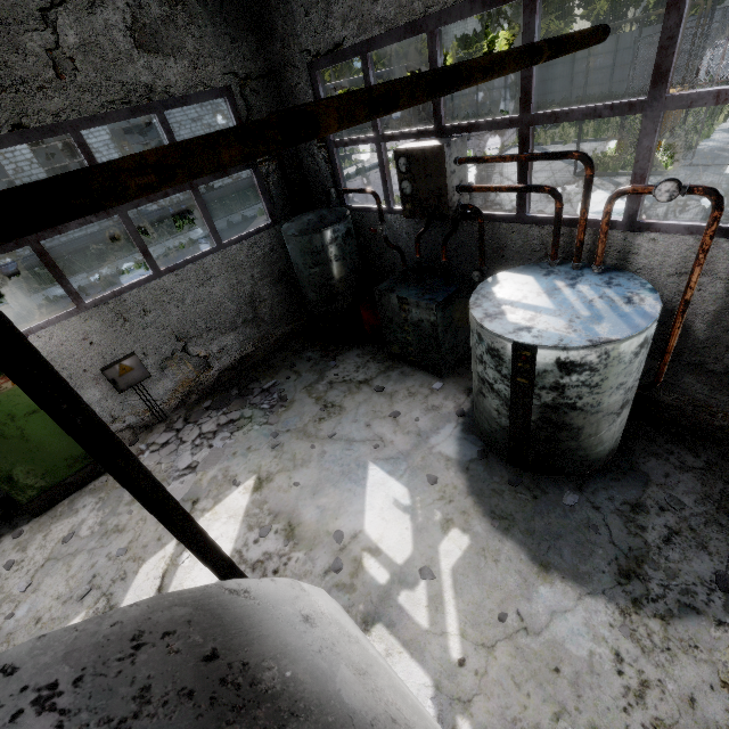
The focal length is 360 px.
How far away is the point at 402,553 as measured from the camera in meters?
4.50

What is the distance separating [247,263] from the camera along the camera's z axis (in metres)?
7.83

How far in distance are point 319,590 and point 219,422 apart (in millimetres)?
5615

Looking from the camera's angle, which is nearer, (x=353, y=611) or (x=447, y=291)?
(x=353, y=611)

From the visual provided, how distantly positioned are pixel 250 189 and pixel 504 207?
73.2 feet

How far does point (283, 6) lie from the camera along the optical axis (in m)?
6.03

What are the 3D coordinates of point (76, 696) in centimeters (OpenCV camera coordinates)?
(-83, 96, 105)

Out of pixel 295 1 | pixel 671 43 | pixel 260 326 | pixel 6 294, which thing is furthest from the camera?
pixel 6 294

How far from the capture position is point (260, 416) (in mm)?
7098

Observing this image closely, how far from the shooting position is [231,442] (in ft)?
21.9

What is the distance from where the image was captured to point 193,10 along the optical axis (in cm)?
586

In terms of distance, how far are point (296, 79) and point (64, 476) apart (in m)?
8.24

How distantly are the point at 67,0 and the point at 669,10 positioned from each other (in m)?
7.16

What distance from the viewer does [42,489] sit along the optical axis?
244 inches

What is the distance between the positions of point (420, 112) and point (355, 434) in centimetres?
3927

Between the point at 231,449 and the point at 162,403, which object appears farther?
the point at 162,403

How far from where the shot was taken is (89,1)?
5074 mm

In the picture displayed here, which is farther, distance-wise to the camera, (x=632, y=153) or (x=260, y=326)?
(x=632, y=153)

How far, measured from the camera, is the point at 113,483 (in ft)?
21.4

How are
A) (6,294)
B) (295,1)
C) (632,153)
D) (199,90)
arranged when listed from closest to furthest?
(295,1) < (199,90) < (632,153) < (6,294)

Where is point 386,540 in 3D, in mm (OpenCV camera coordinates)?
(284, 2254, 4668)

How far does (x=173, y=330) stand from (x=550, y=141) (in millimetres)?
22264

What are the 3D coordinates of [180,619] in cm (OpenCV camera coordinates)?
(-69, 95, 137)
